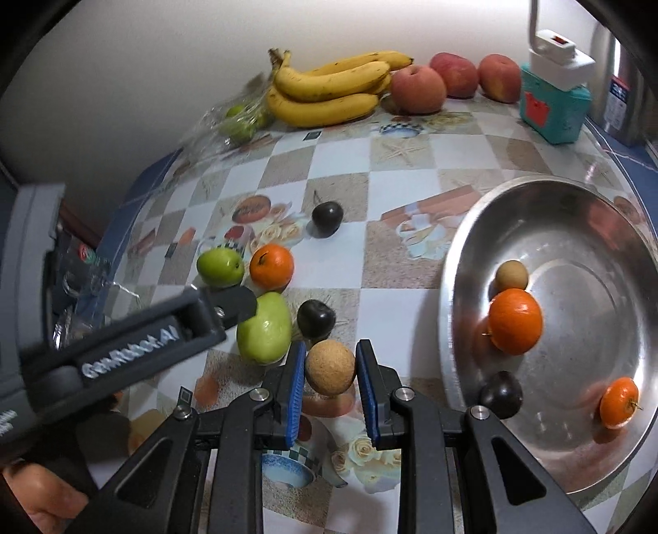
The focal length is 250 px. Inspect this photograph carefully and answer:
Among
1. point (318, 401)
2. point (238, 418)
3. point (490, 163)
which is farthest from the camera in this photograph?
point (490, 163)

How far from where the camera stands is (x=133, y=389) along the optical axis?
22.2 centimetres

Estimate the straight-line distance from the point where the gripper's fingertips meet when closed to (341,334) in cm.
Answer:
4.8

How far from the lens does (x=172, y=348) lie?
0.253ft

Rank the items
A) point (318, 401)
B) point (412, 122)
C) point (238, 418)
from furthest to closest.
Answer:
1. point (412, 122)
2. point (318, 401)
3. point (238, 418)

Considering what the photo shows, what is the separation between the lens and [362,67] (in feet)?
0.761

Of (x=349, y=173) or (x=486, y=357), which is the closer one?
(x=486, y=357)

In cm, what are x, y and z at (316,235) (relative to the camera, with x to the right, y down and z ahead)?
(-1.0, -4.1, 22.0)

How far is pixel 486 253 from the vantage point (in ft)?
0.497

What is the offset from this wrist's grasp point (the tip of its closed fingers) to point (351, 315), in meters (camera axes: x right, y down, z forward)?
(0.016, -0.013, 0.051)

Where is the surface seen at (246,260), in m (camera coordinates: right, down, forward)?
(-0.079, -0.021, 0.236)

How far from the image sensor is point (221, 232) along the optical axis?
0.270 m

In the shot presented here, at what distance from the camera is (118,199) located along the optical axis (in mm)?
678

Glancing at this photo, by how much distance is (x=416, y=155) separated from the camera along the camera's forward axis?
0.223 m

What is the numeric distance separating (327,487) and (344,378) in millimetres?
101

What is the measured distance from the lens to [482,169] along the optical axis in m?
0.191

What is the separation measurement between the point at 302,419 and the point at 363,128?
31.0cm

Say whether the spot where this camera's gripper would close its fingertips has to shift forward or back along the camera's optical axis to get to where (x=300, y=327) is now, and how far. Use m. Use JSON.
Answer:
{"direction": "forward", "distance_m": 0.045}

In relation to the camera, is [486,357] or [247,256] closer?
[486,357]

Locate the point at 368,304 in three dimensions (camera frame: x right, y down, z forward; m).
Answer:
(0.029, 0.016, 0.178)

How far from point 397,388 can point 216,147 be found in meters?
0.491

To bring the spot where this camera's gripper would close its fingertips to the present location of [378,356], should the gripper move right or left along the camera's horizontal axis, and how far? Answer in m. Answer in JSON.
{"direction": "right", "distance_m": 0.033}

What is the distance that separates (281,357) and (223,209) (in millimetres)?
215

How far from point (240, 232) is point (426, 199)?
190mm

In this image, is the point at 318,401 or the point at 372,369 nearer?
the point at 372,369

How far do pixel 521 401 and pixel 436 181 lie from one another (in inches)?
7.51

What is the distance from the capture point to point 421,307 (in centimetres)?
16.5
